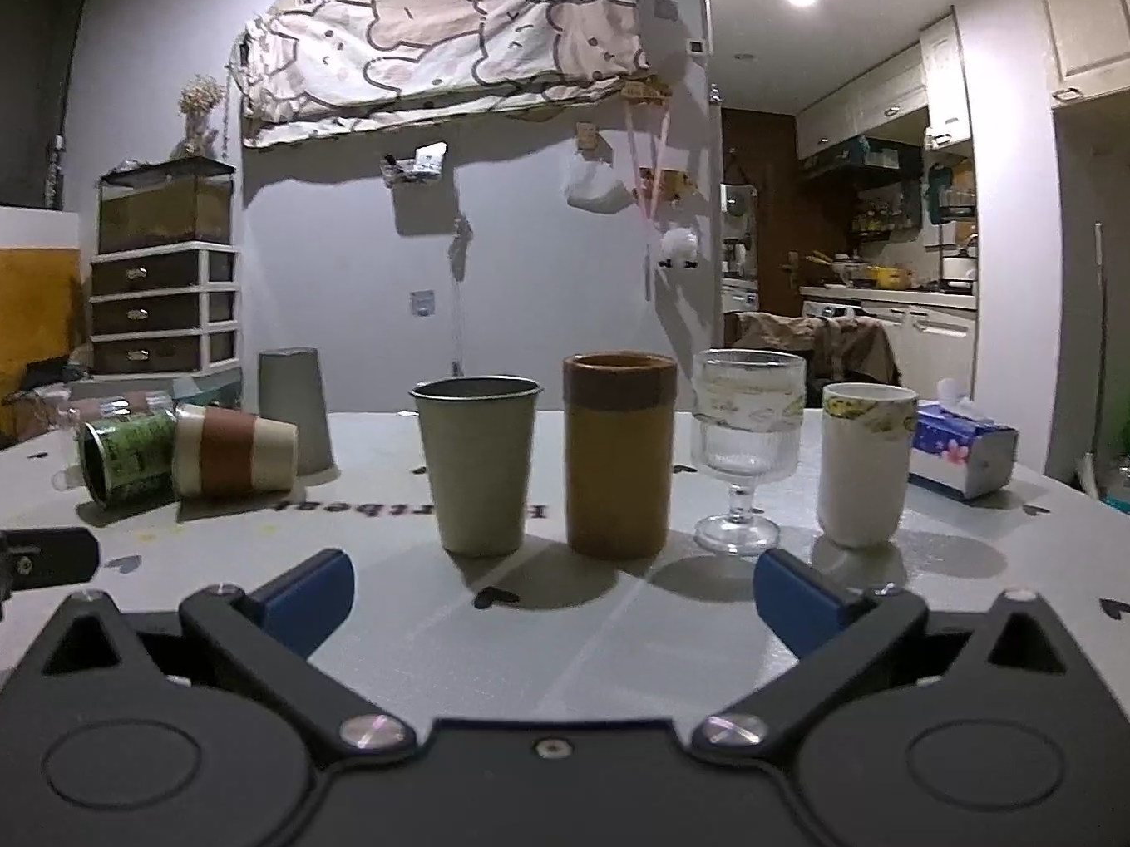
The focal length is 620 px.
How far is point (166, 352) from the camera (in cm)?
116.1
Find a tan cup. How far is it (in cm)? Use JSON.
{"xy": [617, 396], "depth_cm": 35.6}
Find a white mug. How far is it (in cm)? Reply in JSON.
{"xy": [866, 418], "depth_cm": 34.2}
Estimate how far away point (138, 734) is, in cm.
4.6
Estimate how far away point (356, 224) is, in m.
1.34
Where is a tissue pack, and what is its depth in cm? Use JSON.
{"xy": [968, 455], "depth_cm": 41.7}
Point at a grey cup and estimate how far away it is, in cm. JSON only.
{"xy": [478, 421], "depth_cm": 35.4}
